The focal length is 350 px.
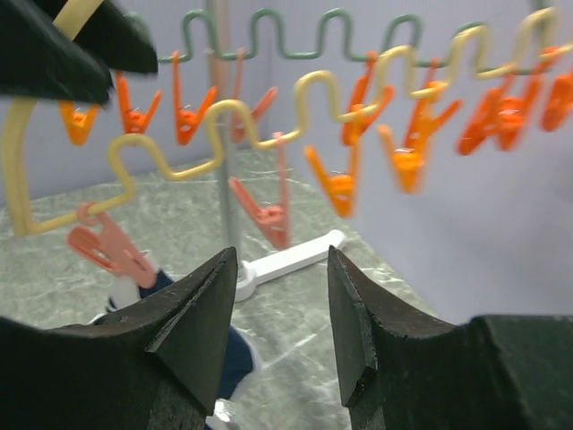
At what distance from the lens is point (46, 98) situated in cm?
12.0

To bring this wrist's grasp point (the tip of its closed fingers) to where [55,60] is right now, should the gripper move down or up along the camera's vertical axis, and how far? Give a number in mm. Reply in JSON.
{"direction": "up", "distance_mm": 68}

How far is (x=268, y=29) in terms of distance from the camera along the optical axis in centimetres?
69.3

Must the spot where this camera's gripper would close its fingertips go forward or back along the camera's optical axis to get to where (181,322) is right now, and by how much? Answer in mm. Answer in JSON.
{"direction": "back", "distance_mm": 70}

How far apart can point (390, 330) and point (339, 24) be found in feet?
1.80

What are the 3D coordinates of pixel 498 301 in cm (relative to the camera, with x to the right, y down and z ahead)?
(23.8, 10.3, 40.6)

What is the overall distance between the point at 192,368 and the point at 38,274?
1.788 feet

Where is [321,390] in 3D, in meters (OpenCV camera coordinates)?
(0.033, 0.205, 0.406)

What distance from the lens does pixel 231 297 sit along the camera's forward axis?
0.14 m

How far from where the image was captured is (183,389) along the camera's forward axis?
0.265 feet

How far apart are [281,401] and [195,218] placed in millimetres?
341

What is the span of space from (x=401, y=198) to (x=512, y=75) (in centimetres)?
21.7

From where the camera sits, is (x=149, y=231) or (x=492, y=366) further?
(x=149, y=231)

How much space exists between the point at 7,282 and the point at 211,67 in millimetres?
444

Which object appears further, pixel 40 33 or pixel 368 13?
pixel 368 13

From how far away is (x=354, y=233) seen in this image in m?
0.61

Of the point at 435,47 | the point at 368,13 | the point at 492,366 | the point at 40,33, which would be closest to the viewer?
the point at 492,366

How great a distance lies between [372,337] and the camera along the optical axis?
67mm

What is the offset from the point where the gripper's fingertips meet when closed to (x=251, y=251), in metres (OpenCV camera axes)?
(-0.062, 0.042, 0.415)

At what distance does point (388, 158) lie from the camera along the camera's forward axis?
0.49 m

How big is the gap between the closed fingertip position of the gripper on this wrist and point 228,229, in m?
0.29

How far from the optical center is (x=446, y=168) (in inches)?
16.77

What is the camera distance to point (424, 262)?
19.41 inches

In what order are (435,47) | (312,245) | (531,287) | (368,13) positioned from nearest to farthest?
(531,287)
(435,47)
(368,13)
(312,245)

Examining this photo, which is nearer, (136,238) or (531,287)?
(531,287)

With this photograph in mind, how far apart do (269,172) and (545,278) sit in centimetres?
51.2

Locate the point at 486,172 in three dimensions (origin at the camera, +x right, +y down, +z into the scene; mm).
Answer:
(211, -45, 381)
